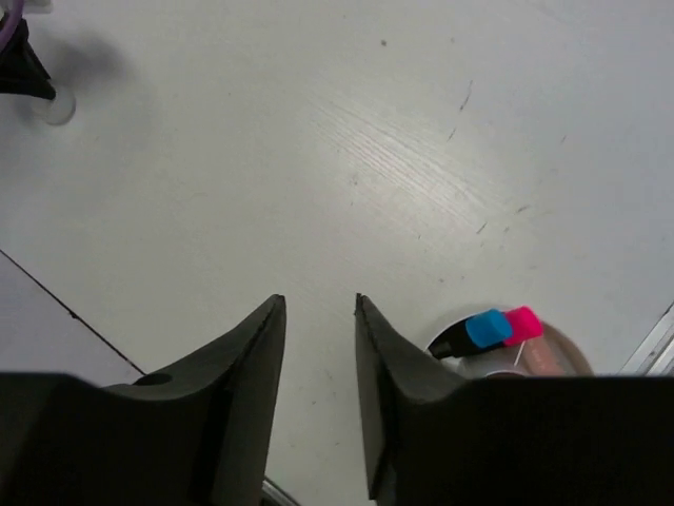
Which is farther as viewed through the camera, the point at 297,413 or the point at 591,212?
the point at 297,413

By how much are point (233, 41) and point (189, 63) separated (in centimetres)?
6.2

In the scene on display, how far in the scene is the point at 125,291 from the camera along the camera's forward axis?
51.5 cm

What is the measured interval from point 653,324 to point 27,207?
2.459 feet

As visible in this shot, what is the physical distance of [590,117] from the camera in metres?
0.411

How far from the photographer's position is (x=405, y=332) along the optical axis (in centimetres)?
44.5

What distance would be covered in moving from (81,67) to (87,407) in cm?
64.2

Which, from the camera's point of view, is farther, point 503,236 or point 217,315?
point 217,315

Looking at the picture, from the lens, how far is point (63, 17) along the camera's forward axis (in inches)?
21.17

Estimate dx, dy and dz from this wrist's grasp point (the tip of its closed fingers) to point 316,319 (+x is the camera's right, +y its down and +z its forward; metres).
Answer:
(-0.017, 0.052, 0.316)

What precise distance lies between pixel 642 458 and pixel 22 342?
0.683 m

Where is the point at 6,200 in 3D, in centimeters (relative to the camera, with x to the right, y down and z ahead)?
(-44.8, -7.9, 55.3)

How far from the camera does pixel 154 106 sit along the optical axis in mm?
509

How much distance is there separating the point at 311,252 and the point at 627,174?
331 millimetres

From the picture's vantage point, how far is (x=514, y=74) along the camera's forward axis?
1.397 ft

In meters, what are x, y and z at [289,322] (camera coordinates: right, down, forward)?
(-0.055, 0.071, 0.471)

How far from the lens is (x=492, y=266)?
1.404 ft

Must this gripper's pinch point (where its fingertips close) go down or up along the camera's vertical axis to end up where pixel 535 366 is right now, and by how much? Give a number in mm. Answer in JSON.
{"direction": "down", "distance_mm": 74}

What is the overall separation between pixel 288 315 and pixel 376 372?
397 mm

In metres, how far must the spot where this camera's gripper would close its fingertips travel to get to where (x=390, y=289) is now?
0.306

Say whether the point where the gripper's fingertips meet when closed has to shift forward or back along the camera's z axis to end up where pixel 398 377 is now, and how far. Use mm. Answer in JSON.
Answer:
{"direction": "back", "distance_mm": 72}

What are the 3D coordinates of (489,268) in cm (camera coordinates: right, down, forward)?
(15.8, 0.9, 42.9)

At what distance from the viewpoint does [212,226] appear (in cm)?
49.2

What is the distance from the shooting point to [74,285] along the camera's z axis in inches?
20.88

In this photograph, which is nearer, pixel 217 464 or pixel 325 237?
pixel 217 464
